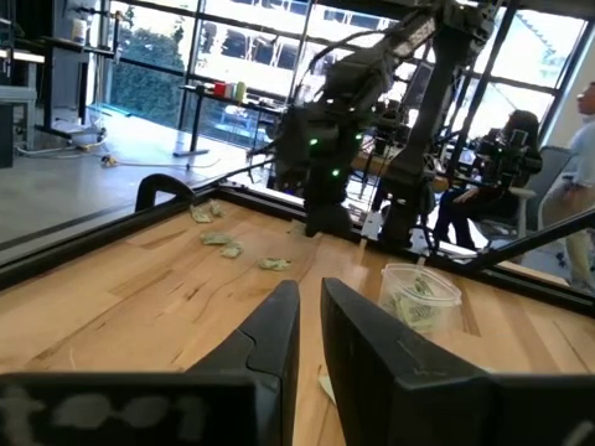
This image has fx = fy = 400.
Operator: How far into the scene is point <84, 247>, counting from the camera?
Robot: Approximately 47.5 cm
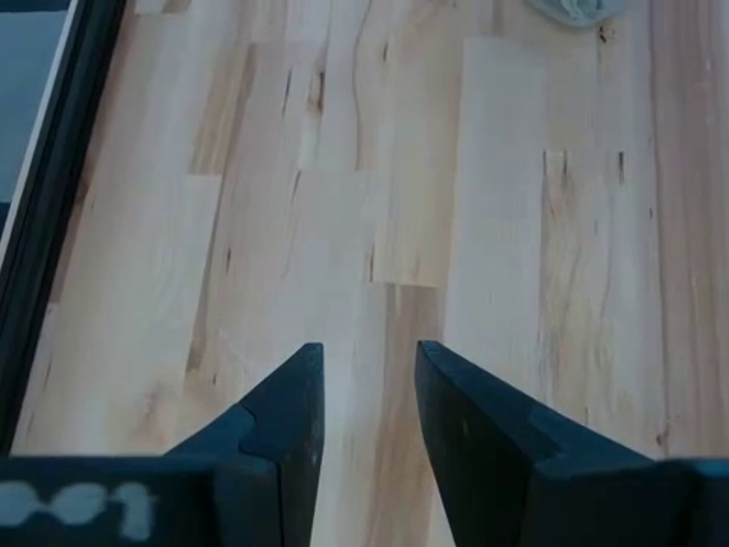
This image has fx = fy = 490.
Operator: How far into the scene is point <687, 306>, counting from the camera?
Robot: Approximately 23.7 cm
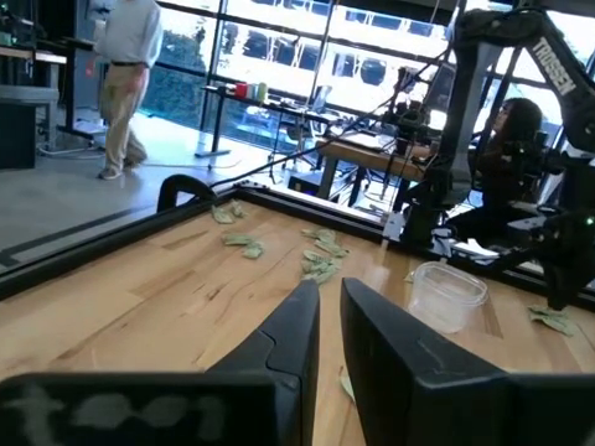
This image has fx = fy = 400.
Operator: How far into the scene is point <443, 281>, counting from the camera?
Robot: Approximately 56.5 cm
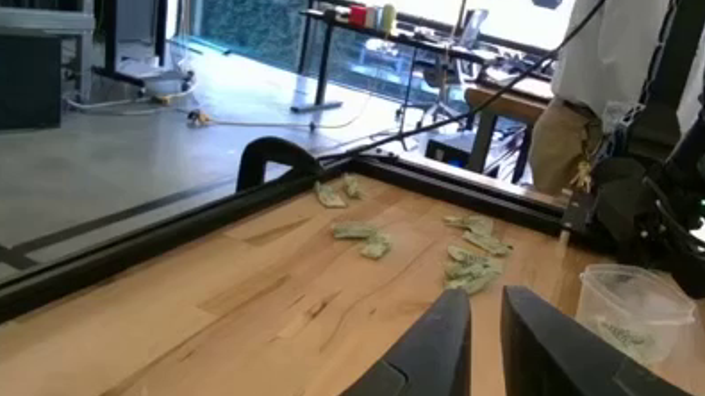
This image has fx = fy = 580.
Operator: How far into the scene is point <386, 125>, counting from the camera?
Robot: Approximately 401.9 cm
